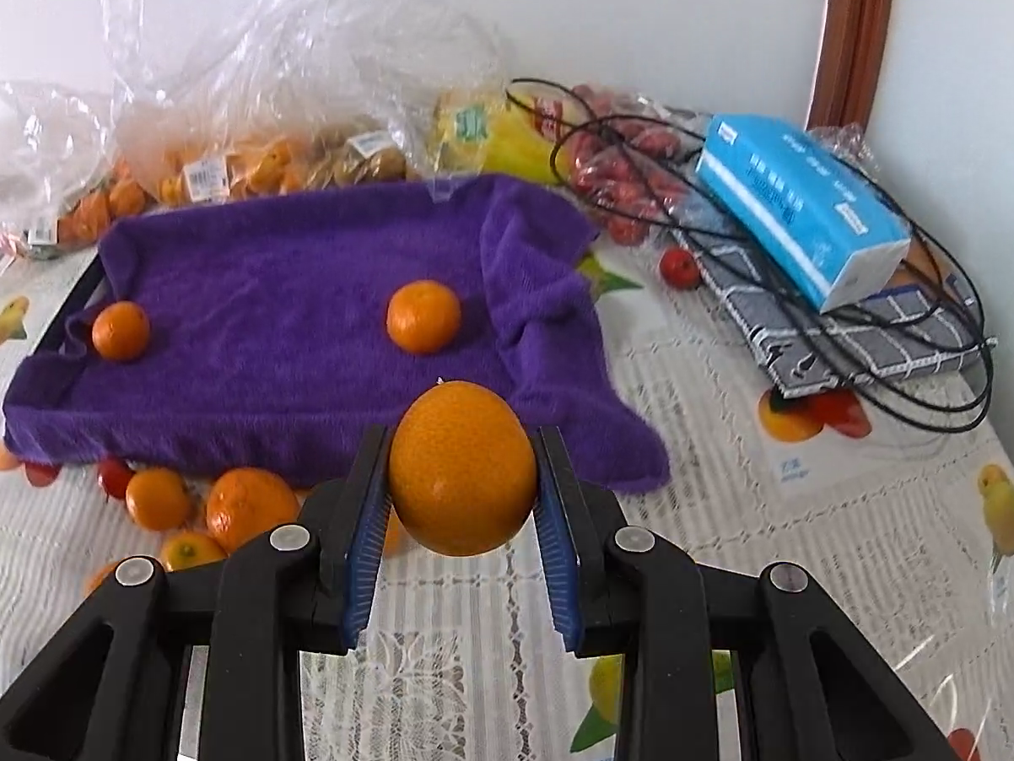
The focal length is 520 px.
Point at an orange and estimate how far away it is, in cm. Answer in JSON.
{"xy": [463, 466], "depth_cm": 9.5}
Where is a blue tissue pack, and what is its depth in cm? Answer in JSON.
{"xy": [806, 207], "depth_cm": 26.9}
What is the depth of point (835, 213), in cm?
25.6
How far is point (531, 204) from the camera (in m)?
0.338
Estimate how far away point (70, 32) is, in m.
0.399
